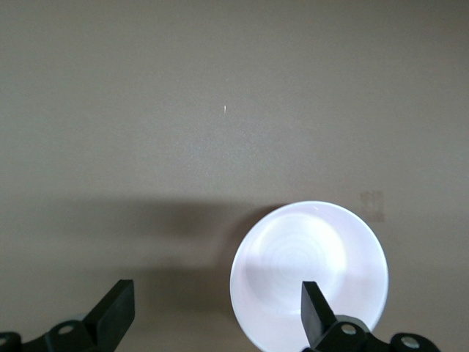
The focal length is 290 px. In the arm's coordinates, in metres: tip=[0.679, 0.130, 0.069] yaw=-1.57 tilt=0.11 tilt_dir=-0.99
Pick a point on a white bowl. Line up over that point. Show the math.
White bowl: pixel (308, 241)
Spot straight below the gripper: (216, 250)
Error right in the picture ≈ 0.080 m
Error up in the picture ≈ 0.004 m
Picture right, in the arm's axes = (cos(yaw), sin(yaw)) = (cos(-1.57), sin(-1.57)) = (0.001, -1.000)
Picture up, in the arm's axes = (-sin(yaw), cos(yaw)) = (1.000, 0.001)
Move = error right × picture right + error up × picture up = 0.080 × (0.001, -1.000) + 0.004 × (1.000, 0.001) = (0.004, -0.080) m
Target = tip + move = (0.679, 0.130) + (0.004, -0.080) = (0.683, 0.050) m
Distance to move = √(0.004² + (-0.080)²) = 0.080 m
Lined up before moving (within 0.02 m)? 0.080 ≥ 0.02, so no
